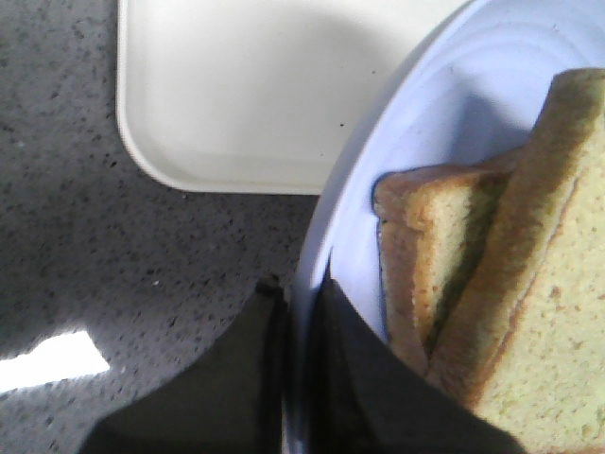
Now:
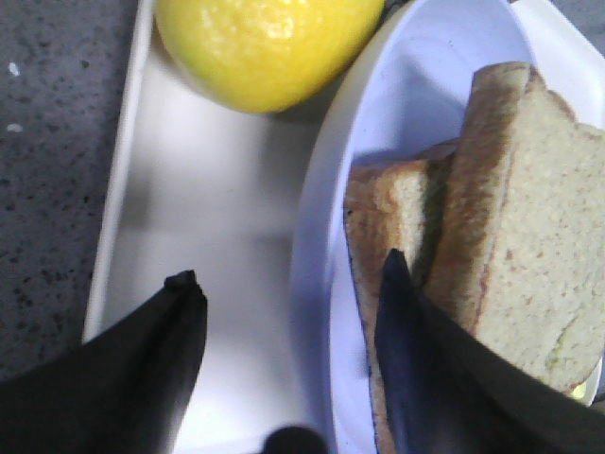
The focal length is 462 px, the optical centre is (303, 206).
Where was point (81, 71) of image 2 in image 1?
out of view
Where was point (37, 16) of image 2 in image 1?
out of view
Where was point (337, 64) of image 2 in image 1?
out of view
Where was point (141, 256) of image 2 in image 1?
[145, 21]
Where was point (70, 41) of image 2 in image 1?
out of view
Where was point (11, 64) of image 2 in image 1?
out of view
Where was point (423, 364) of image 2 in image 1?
on the gripper
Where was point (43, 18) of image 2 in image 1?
out of view
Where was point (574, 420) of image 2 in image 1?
on the gripper
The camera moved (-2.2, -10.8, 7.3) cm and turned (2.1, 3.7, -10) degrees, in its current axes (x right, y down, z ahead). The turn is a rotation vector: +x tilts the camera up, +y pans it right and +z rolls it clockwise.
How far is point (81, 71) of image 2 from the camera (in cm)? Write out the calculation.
In image 1: out of view, so can't triangulate
Estimated depth ≈ 13.7 cm
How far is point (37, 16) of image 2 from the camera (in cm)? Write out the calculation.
In image 1: out of view, so can't triangulate
Estimated depth ≈ 13.0 cm
